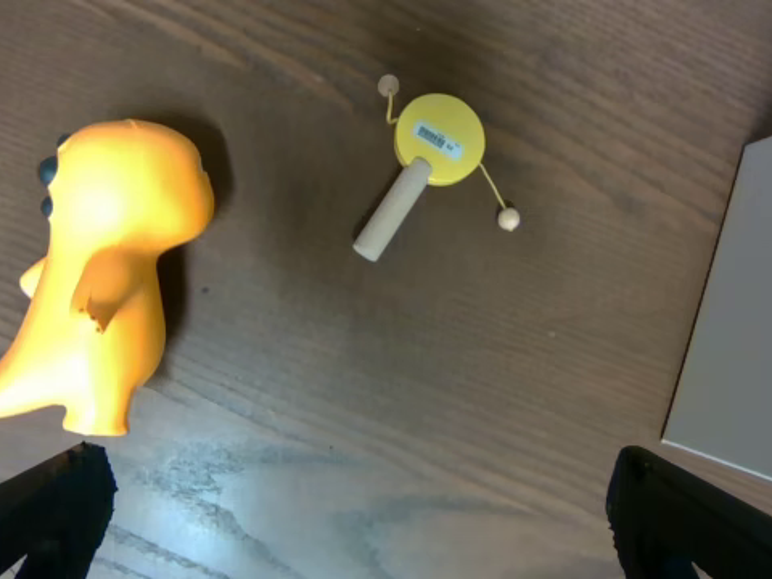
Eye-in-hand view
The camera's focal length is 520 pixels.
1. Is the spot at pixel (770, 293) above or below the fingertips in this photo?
above
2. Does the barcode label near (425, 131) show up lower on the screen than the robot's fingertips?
no
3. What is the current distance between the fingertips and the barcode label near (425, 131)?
about 22.4 centimeters
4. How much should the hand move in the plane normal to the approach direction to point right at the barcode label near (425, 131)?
3.9 centimeters to the right and 2.6 centimeters up
